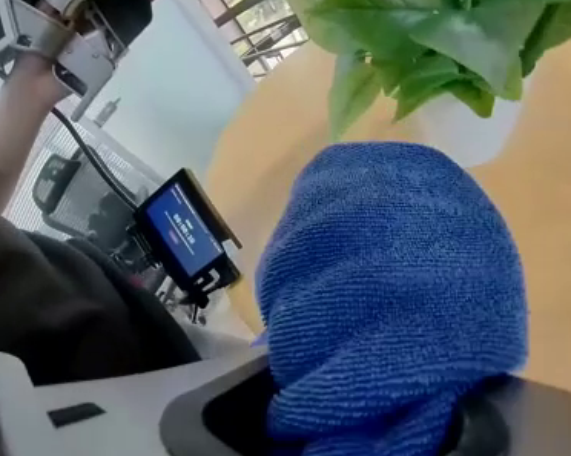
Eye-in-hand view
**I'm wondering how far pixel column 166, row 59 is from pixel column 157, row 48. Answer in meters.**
0.098 meters.

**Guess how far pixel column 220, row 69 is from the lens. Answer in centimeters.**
159.9 centimeters.

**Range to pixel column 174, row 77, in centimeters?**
145.4 centimeters.

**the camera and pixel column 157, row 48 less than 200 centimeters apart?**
Yep.

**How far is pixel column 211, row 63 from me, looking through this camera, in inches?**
60.7 inches.

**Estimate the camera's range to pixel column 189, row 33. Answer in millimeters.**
1353 millimeters.

